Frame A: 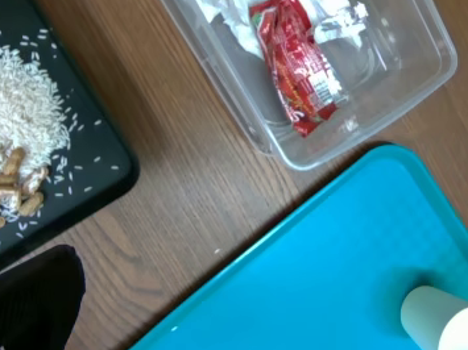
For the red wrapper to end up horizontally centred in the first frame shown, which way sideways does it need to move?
left
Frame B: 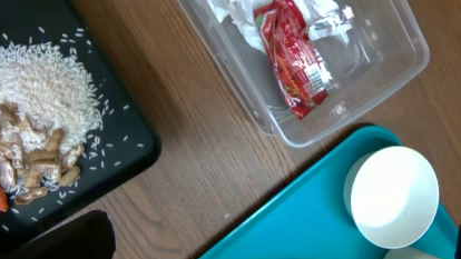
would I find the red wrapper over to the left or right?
right
